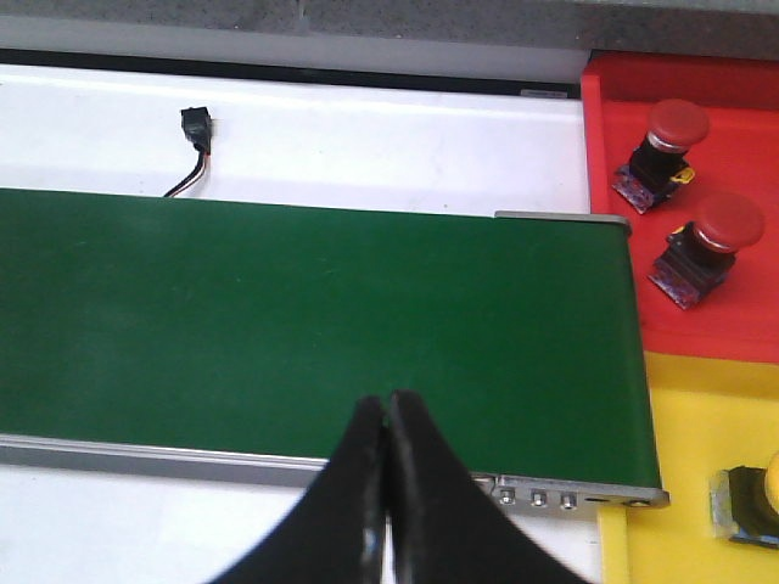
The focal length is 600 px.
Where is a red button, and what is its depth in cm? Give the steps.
Pixel: (677, 121)
Opposite edges: (651, 113), (707, 132)
Span in the image = √((707 - 651)² + (132 - 113)²) = 59 px
True span ≈ 3.5 cm
Distance = focal length · true span / span in the image = 600 · 3.5 / 59 = 35.6 cm
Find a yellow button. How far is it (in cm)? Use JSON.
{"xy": [772, 473], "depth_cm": 27.2}
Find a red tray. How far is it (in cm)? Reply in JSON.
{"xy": [734, 325], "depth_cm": 38.4}
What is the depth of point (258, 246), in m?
0.344
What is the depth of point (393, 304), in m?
0.325
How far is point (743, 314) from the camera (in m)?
0.388
